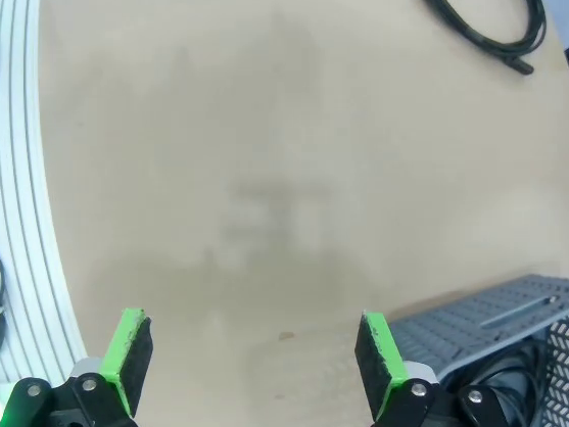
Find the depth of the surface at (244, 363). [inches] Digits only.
12.2

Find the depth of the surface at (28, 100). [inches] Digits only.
17.2

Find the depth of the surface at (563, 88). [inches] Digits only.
13.3

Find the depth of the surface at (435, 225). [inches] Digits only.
12.7

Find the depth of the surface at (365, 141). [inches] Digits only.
12.5

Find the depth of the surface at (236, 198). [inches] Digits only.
12.2

